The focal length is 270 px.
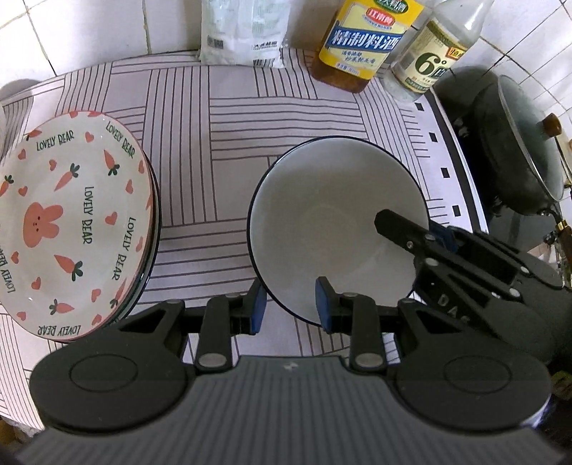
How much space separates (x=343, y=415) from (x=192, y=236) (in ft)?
0.71

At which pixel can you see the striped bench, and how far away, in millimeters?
(228, 118), 271 millimeters

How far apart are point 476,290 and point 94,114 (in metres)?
0.31

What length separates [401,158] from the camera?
321 mm

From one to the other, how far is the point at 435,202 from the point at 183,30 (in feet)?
1.32

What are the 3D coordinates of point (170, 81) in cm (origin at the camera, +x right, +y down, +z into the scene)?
(-14.1, -17.1, 26.4)

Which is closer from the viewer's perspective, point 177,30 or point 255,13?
point 255,13

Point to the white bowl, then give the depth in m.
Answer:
(336, 228), 0.186 m

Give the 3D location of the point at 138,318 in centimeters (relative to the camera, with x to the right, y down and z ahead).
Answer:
(-5.1, 3.2, 7.6)

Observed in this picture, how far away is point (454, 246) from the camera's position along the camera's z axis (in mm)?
161

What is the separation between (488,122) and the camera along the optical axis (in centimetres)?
33.3

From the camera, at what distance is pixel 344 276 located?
7.07 inches

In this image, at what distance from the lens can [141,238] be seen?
178mm

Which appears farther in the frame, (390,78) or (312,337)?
(390,78)

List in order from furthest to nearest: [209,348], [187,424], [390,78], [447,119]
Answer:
1. [447,119]
2. [390,78]
3. [209,348]
4. [187,424]

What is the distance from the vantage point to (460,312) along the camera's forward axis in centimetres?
9.8

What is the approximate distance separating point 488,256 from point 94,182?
32.5 cm

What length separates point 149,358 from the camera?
56 millimetres

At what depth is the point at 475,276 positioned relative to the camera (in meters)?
0.11
